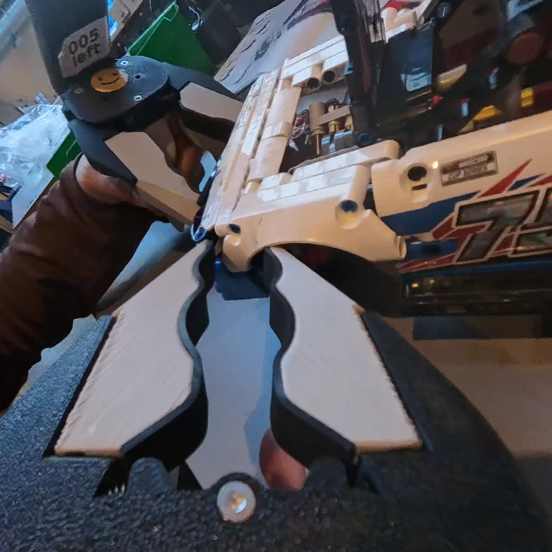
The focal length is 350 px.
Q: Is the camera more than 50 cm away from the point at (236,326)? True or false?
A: false
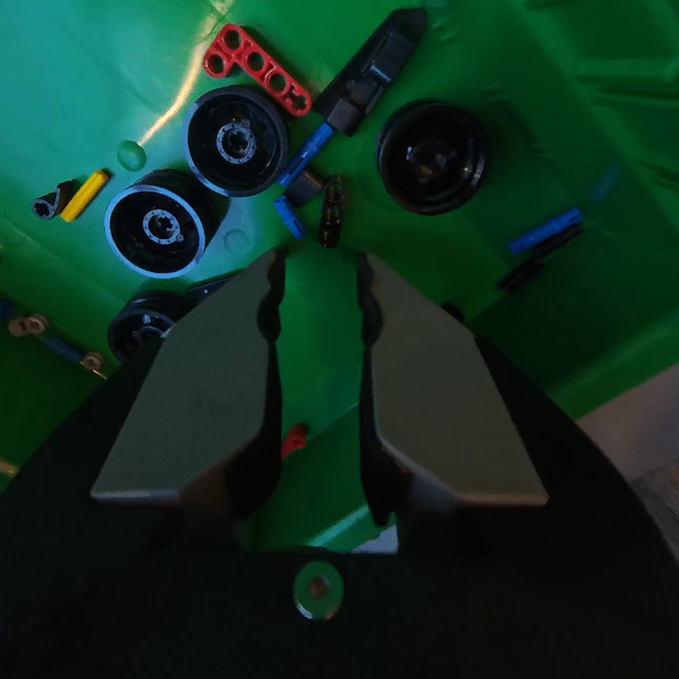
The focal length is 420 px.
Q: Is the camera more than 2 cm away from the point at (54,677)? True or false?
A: true
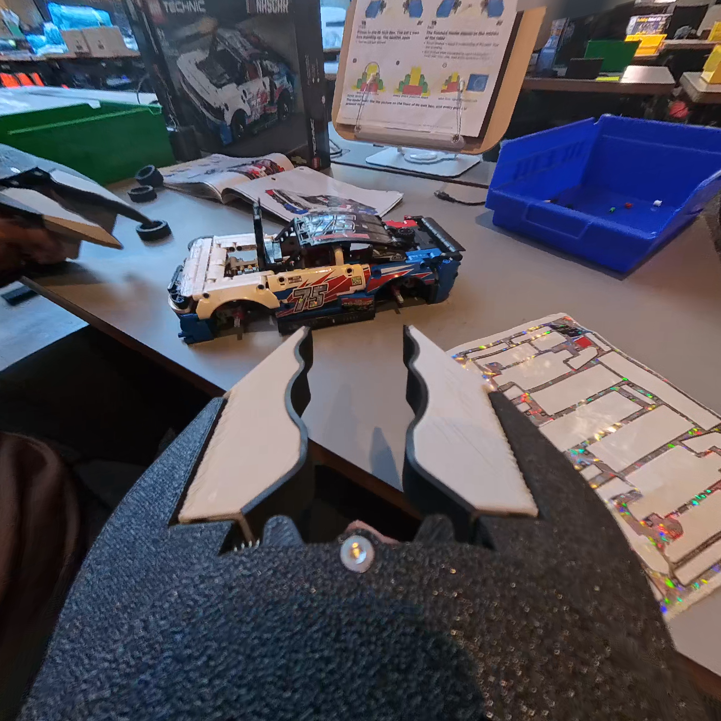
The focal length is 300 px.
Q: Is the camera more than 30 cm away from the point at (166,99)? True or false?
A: true
